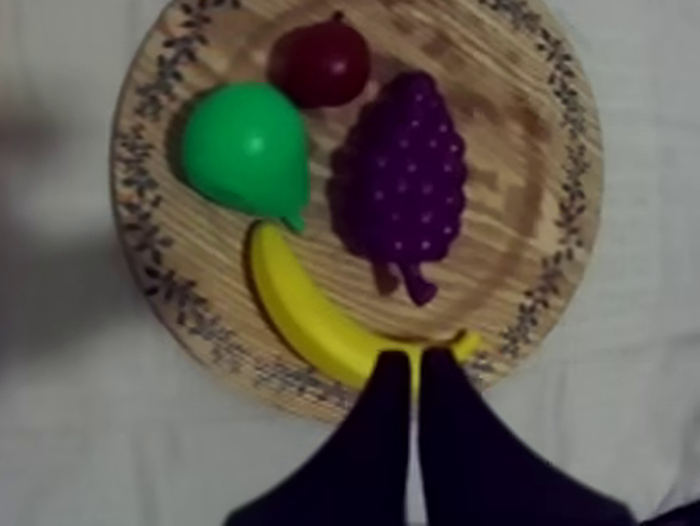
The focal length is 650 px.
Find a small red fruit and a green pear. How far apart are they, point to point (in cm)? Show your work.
Small red fruit: pixel (321, 59), depth ~ 35.2 cm
Green pear: pixel (247, 147), depth ~ 32.1 cm
Gap in the image plane ~ 6.2 cm
Depth gap = 35.2 - 32.1 = 3.1 cm
Total distance = sqrt(gap in the image plane**2 + depth gap**2) = sqrt(6.2**2 + 3.1**2) = 6.9 cm
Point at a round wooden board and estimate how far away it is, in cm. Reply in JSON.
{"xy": [524, 111], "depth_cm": 44.0}
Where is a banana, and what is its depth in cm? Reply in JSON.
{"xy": [314, 315], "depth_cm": 35.4}
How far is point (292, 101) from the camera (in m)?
0.38
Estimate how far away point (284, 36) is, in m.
0.39
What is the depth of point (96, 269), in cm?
35.1
